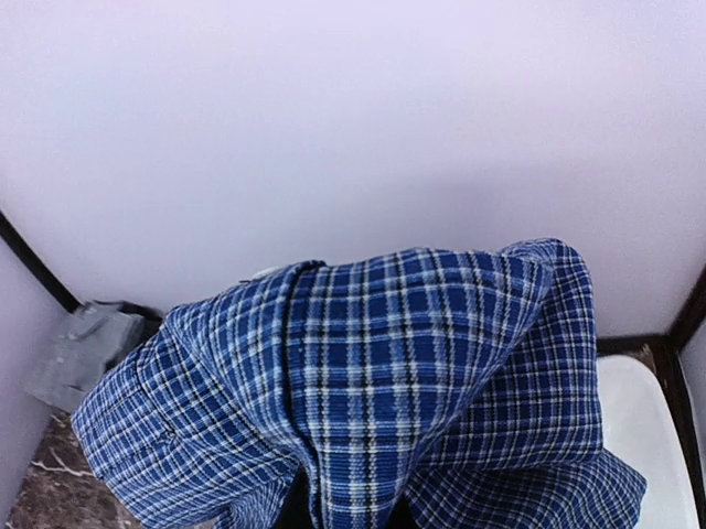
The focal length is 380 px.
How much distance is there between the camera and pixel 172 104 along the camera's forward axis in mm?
343

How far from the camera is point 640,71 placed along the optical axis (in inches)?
8.64

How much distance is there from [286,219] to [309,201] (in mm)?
43

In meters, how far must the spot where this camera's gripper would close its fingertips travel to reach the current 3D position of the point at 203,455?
0.04

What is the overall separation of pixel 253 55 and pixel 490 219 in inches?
11.15

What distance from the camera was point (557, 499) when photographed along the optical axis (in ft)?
0.29

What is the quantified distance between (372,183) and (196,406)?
0.31 m

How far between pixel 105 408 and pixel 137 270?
21.48 inches

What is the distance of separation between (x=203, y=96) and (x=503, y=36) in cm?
28.0

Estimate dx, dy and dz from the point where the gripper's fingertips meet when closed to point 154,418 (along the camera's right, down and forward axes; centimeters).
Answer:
(-5.9, -0.4, 0.8)

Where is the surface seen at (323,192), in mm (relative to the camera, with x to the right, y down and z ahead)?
(-20, -77, 394)

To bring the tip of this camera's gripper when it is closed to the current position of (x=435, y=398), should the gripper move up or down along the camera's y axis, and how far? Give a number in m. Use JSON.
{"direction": "up", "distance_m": 0.026}

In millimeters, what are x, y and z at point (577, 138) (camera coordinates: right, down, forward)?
(211, -114, 283)

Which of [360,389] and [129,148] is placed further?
[129,148]

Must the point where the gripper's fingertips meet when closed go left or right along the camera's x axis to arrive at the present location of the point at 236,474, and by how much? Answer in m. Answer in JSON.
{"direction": "left", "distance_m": 0.031}

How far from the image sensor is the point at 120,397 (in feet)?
0.36

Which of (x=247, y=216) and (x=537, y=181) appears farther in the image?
(x=247, y=216)

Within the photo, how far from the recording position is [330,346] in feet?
0.25

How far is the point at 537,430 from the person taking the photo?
3.48 inches

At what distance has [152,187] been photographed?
1.435 feet

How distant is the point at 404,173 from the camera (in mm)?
356

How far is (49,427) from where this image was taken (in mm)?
596

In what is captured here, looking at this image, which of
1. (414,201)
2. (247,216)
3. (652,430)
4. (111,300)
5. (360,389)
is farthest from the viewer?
(111,300)

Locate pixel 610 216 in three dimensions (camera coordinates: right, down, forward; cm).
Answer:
(28.3, -5.1, 32.9)

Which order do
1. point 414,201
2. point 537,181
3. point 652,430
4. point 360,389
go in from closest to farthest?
point 360,389
point 652,430
point 537,181
point 414,201
